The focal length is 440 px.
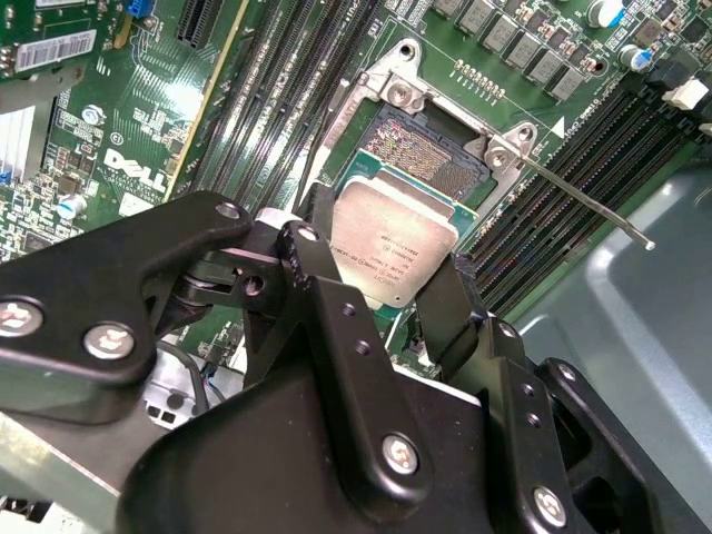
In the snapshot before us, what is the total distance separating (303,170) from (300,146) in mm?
10

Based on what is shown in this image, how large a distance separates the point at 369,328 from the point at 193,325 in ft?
0.576

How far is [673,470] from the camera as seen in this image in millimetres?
132

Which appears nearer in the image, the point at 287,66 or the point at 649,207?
the point at 287,66

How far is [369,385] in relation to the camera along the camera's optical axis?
71mm

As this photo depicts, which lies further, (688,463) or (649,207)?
(649,207)

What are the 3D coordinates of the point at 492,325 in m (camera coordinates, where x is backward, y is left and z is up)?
(-0.120, -0.038, -0.017)

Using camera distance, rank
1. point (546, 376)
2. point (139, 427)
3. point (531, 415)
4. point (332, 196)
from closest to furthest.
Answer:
point (139, 427)
point (531, 415)
point (546, 376)
point (332, 196)

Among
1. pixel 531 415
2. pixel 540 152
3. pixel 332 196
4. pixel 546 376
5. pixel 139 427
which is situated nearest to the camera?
pixel 139 427

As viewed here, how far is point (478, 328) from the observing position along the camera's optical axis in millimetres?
125

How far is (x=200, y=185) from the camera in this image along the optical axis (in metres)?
0.185

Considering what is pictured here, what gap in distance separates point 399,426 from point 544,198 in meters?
0.151

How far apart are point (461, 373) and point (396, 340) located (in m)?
0.118

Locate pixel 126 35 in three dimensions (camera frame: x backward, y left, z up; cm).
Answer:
(-15.0, 7.9, 7.9)

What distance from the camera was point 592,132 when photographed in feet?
0.545

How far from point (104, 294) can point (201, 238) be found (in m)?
0.028

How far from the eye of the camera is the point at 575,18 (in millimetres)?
148

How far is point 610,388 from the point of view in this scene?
0.533 feet

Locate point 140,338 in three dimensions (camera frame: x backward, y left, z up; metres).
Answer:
(-0.064, 0.031, -0.011)

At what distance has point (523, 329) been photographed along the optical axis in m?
0.219

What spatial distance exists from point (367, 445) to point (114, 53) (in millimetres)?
169

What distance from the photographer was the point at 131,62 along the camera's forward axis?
0.529 ft

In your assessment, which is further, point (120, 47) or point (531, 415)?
point (120, 47)
